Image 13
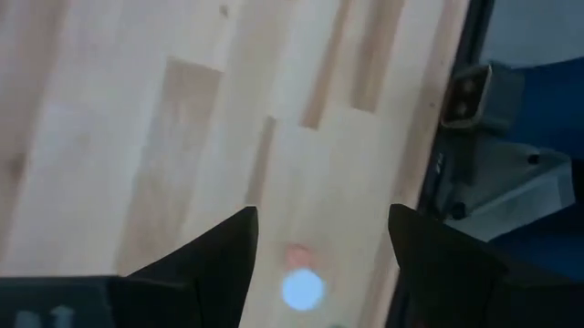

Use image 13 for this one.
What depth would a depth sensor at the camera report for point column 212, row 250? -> 7 centimeters.
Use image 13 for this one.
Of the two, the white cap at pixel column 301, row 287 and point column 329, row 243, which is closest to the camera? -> The white cap at pixel column 301, row 287.
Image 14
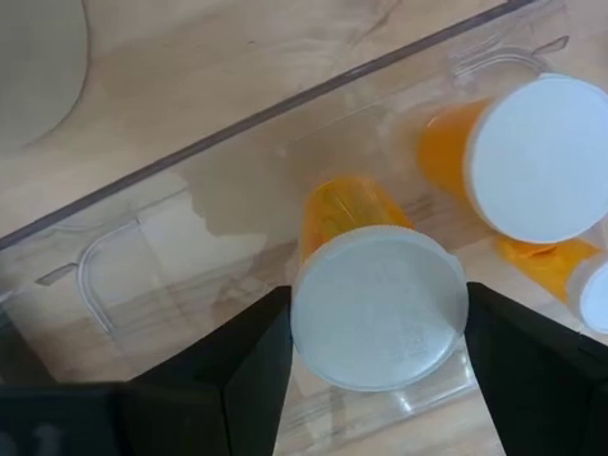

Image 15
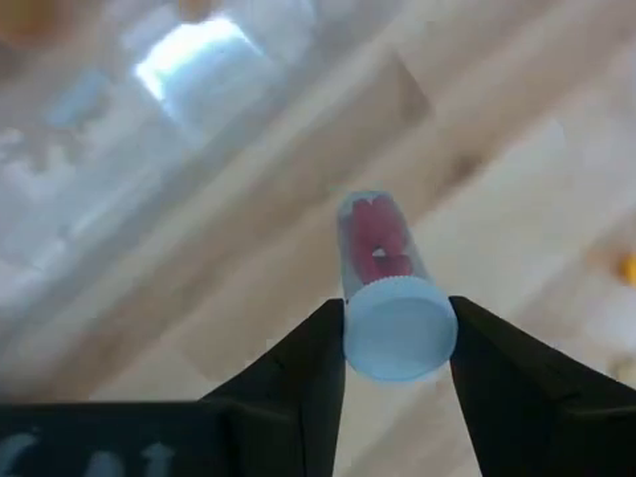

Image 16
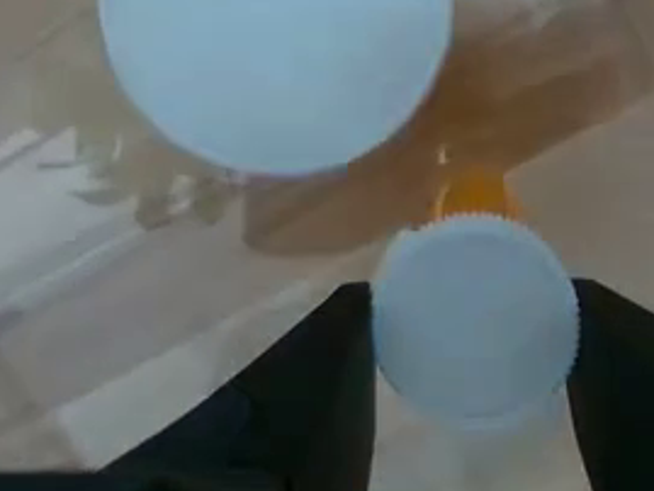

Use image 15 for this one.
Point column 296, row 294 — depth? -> 24 centimeters.
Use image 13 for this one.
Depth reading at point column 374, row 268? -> 26 centimeters.
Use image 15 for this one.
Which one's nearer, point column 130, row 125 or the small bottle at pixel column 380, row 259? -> The small bottle at pixel column 380, row 259.
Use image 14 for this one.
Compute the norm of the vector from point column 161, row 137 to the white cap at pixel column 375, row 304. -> 12 centimeters.
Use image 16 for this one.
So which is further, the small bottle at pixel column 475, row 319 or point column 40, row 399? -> Point column 40, row 399.
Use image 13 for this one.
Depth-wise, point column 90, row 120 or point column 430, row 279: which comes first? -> Point column 430, row 279.
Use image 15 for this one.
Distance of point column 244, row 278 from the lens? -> 23 centimeters.
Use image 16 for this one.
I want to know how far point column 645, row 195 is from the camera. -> 16 centimeters.
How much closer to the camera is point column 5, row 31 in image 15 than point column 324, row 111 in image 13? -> 6 centimeters.
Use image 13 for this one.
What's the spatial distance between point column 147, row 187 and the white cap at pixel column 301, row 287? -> 15 centimeters.
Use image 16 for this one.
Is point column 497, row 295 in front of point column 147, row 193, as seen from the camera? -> Yes.
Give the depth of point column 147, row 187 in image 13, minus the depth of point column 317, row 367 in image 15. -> 18 centimeters.
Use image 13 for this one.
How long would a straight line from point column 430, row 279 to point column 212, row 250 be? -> 6 centimeters.
